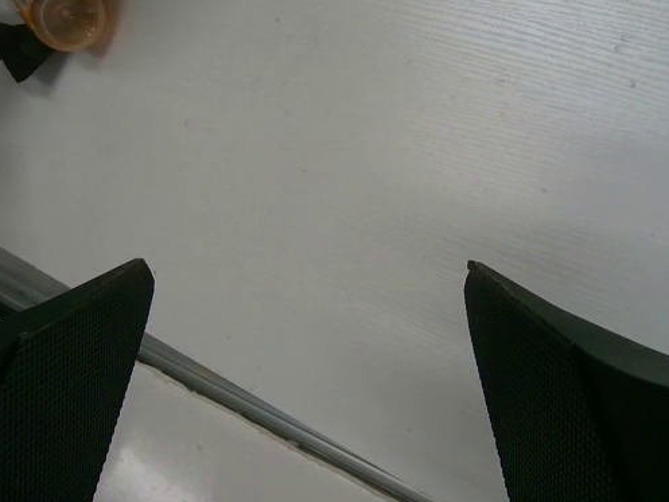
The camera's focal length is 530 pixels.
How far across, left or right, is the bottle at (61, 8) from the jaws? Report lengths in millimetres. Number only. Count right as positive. -234
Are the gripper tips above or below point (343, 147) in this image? below
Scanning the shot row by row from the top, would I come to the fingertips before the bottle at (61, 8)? no
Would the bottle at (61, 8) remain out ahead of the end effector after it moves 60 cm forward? no
